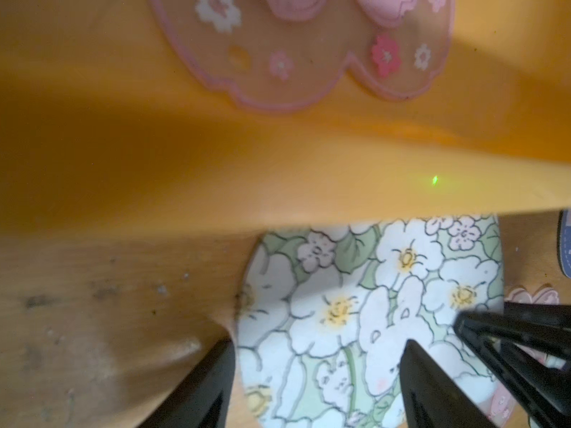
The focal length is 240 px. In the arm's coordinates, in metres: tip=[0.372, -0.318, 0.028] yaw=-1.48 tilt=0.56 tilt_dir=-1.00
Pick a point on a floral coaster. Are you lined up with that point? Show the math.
Floral coaster: pixel (347, 290)
Going straight down, the gripper lands at: (295, 333)
Offset right in the image ≈ 0.027 m
Offset up in the image ≈ 0.013 m
Image right, in the arm's axes = (cos(yaw), sin(yaw)) = (cos(-1.48), sin(-1.48)) = (0.091, -0.996)
Image up, in the arm's axes = (-sin(yaw), cos(yaw)) = (0.996, 0.091)
Move = offset right × image right + offset up × image up = 0.027 × (0.091, -0.996) + 0.013 × (0.996, 0.091) = (0.015, -0.026) m
Goal = tip + move = (0.372, -0.318) + (0.015, -0.026) = (0.387, -0.344) m
Distance to move = √(0.015² + (-0.026)²) = 0.030 m
Lined up (within 0.02 m)? 0.030 ≥ 0.02, so no
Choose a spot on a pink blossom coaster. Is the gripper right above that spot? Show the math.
Pink blossom coaster: pixel (273, 52)
Going straight down, the gripper lands at: (295, 333)
Offset right in the image ≈ -0.006 m
Offset up in the image ≈ 0.101 m
Image right, in the arm's axes = (cos(yaw), sin(yaw)) = (cos(-1.48), sin(-1.48)) = (0.091, -0.996)
Image up, in the arm's axes = (-sin(yaw), cos(yaw)) = (0.996, 0.091)
Move = offset right × image right + offset up × image up = -0.006 × (0.091, -0.996) + 0.101 × (0.996, 0.091) = (0.100, 0.015) m
Goal = tip + move = (0.372, -0.318) + (0.100, 0.015) = (0.472, -0.303) m
Distance to move = √(0.100² + 0.015²) = 0.101 m
Lined up (within 0.02 m)? 0.101 ≥ 0.02, so no
